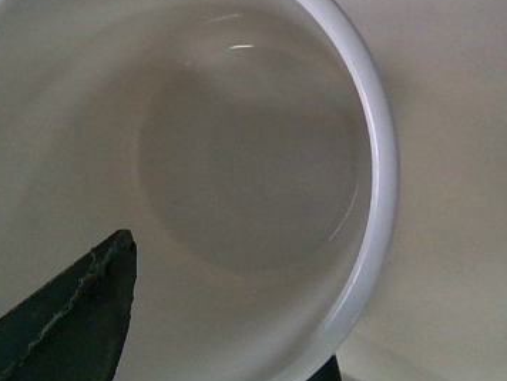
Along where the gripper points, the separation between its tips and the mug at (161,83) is 9.0 cm.
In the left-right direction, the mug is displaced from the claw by 6.1 cm to the left.
